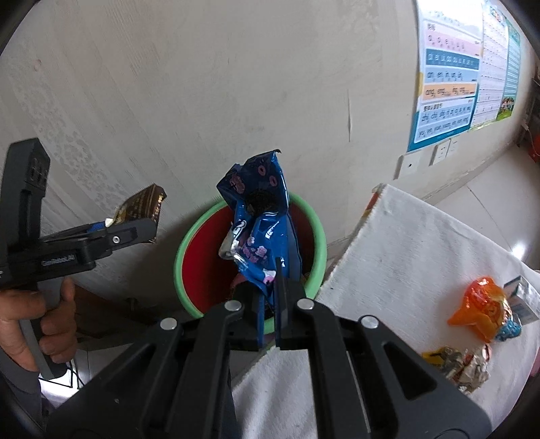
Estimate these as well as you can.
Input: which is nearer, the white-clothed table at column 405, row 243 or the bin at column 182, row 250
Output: white-clothed table
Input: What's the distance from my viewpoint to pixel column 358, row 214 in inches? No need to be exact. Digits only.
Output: 24
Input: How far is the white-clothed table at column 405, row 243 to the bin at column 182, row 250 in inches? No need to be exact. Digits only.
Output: 15
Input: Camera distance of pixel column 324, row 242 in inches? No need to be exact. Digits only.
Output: 11
